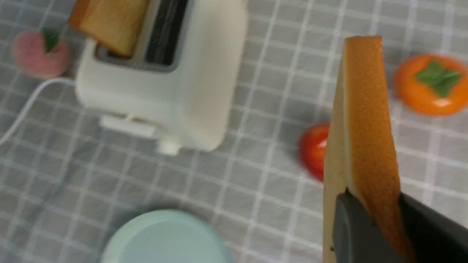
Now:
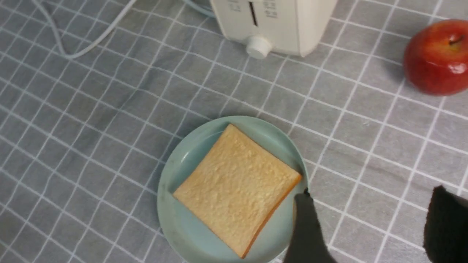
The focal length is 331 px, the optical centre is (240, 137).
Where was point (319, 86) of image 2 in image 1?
[233, 175]
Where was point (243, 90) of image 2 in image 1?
[165, 178]
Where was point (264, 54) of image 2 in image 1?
[174, 153]
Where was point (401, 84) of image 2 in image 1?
[305, 167]
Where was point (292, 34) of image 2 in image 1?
[197, 143]
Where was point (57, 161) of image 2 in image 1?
out of view
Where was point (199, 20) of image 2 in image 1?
hidden
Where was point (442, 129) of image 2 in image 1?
hidden
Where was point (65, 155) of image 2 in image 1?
out of view
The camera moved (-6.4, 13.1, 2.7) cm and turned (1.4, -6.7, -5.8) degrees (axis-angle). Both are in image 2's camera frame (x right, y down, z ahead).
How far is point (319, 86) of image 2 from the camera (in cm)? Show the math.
Match in image 1: (233, 175)
Lens distortion: small
Corrected for the turn = (233, 175) rotated by (-1.4, 6.7, 5.8) degrees = (268, 184)
Shift in y = 184 − 86 = 98 px
Pixels from centre = 184 − 137 = 47 px
Depth = (focal length × move down − pixels from centre × move ahead) / shift = (331 × 13.1 − 47 × 2.7) / 98 = (4336.1 − 126.9) / 98 = 4209.2 / 98 = 43.0 cm
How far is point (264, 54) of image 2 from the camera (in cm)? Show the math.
Match in image 1: (174, 153)
Lens distortion: small
Corrected for the turn = (174, 153) rotated by (-1.4, 6.7, 5.8) degrees = (212, 156)
Shift in y = 156 − 54 = 102 px
Pixels from centre = 156 − 137 = 19 px
Depth = (focal length × move down − pixels from centre × move ahead) / shift = (331 × 13.1 − 19 × 2.7) / 102 = (4336.1 − 51.3) / 102 = 4284.8 / 102 = 42.0 cm
